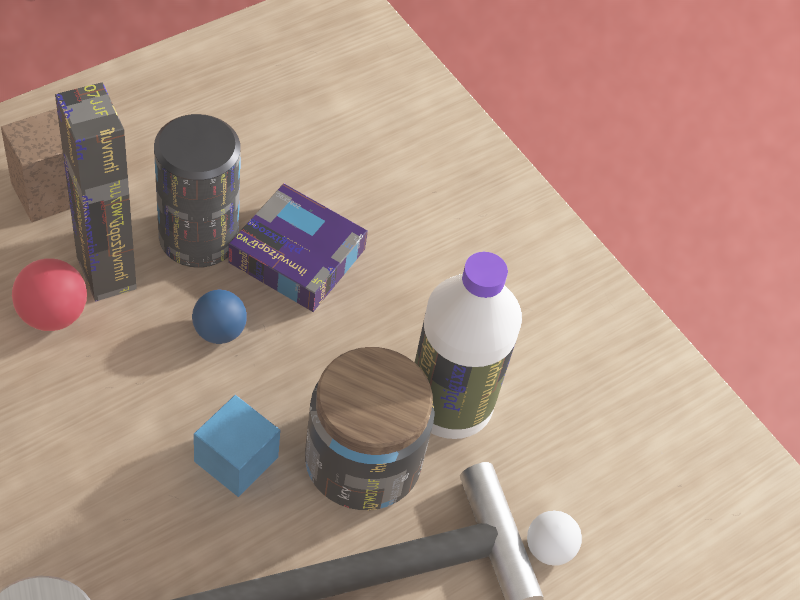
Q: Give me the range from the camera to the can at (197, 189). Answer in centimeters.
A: 107.8 centimeters
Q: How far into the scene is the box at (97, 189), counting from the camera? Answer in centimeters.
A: 102.6 centimeters
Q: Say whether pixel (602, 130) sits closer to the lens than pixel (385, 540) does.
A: no
